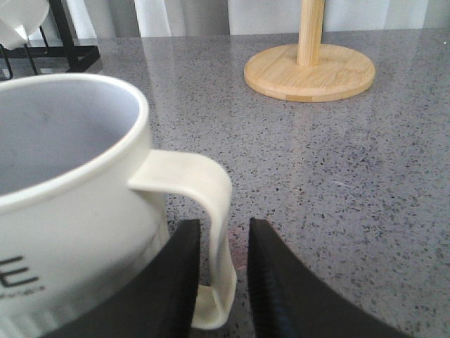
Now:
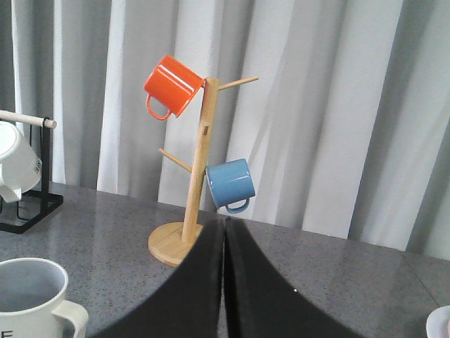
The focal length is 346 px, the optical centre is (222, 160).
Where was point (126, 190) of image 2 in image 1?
[182, 30]
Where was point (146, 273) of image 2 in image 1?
[264, 117]
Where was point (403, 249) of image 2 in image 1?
out of view
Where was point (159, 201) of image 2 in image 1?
[234, 33]
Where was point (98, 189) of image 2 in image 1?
[143, 36]
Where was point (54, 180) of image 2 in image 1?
[80, 37]
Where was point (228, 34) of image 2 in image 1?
out of view
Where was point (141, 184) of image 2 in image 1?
[201, 16]
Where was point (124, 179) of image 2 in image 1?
[175, 11]
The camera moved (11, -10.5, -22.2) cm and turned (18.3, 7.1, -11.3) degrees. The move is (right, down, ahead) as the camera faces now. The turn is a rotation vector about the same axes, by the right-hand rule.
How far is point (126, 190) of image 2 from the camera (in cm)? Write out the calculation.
Match in image 1: (182, 30)
Lens distortion: small
With the camera's turn undone = (182, 30) rotated by (-18.3, -7.1, 11.3) degrees = (156, 135)
Parallax in y = 135 − 190 = -55 px
Pixels from centre = 135 − 160 = -25 px
Depth = (focal length × move down − pixels from centre × move ahead) / parallax = (346 × (-10.5) − (-25) × (-22.2)) / (-55) = (-3633 − 555) / (-55) = -4188 / (-55) = 76.1 cm
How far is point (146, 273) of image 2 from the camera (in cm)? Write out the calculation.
Match in image 1: (264, 117)
Lens distortion: small
With the camera's turn undone = (264, 117) rotated by (-18.3, -7.1, 11.3) degrees = (218, 233)
Parallax in x = 218 − 146 = 72 px
Pixels from centre = 218 − 222 = -4 px
Depth = (focal length × move right − pixels from centre × move ahead) / parallax = (346 × 11 − (-4) × (-22.2)) / 72 = (3806 − 88.8) / 72 = 3717.2 / 72 = 51.6 cm
